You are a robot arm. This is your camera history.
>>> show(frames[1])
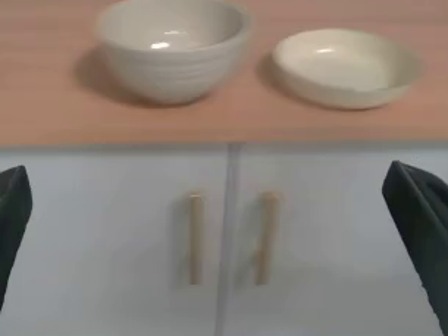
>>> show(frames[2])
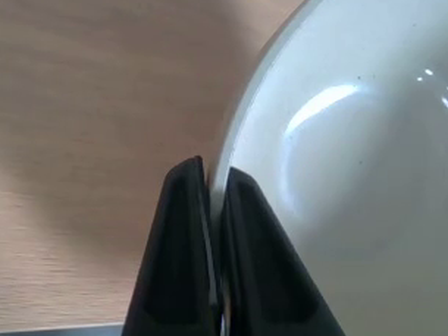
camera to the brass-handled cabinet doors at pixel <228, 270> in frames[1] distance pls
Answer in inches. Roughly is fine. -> about 21 in
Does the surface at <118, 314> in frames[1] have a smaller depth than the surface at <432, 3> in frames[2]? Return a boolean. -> false
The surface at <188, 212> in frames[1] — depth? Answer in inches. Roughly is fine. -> about 19 in
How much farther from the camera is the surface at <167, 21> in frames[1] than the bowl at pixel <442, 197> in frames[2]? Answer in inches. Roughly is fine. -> 13 in
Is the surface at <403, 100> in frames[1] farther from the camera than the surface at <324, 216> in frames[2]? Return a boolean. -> true
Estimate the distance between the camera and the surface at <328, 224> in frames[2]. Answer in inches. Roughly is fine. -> about 7 in
